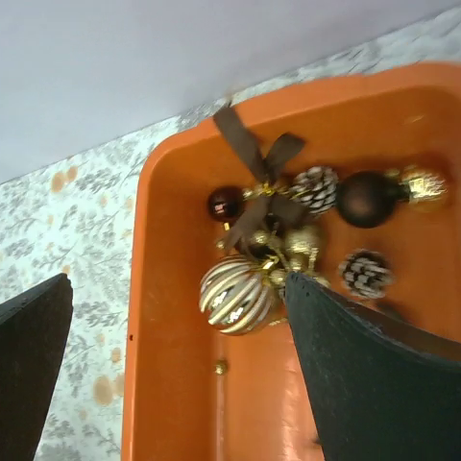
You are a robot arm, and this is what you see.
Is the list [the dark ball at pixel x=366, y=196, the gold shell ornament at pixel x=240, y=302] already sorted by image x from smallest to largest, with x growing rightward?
No.
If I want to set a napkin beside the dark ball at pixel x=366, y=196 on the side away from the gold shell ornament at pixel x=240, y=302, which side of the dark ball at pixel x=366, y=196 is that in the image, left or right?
Right.
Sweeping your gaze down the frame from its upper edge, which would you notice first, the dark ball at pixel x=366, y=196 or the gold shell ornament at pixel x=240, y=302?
The dark ball.
